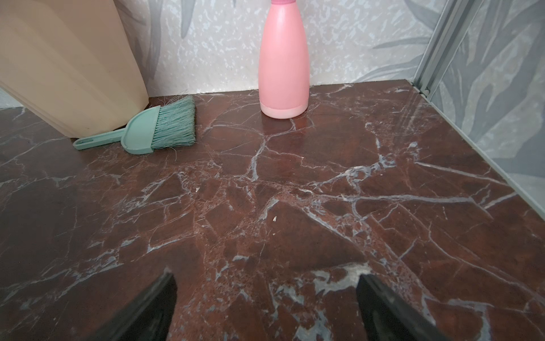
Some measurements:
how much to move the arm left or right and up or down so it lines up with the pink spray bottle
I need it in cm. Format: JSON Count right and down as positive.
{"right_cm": 2.3, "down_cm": -9.4}
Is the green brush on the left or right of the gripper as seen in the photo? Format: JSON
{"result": "left"}
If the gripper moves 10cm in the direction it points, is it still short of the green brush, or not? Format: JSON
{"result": true}
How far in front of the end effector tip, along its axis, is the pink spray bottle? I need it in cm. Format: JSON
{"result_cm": 23.7}
